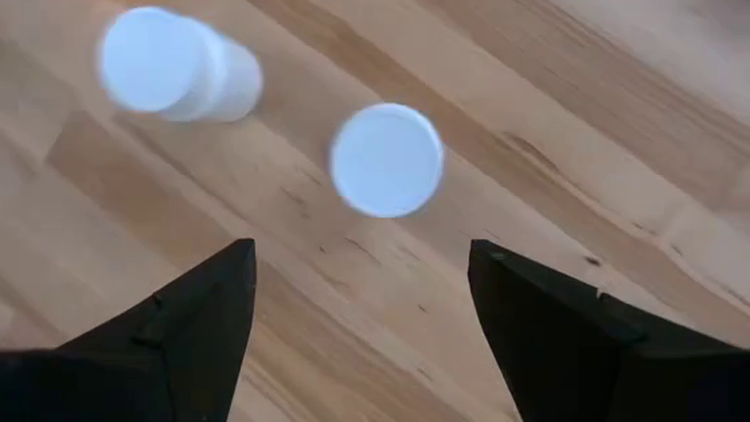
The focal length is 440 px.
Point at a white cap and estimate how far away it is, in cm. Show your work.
Position in the image: (387, 155)
Opposite edges: (387, 104), (387, 217)
Size in the image = 217 - 104 = 113 px
True size ≈ 3.6 cm
Depth = focal length * true size / size in the image = 440 * 3.6 / 113 = 14.0 cm
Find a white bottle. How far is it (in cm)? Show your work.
Position in the image: (178, 73)
Opposite edges: (168, 118), (192, 19)
Size in the image = sqrt((192 - 168)^2 + (118 - 19)^2) = 102 px
True size ≈ 3.6 cm
Depth = focal length * true size / size in the image = 440 * 3.6 / 102 = 15.5 cm
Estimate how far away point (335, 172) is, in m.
0.141
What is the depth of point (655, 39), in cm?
18.2
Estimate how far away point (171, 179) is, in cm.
22.7
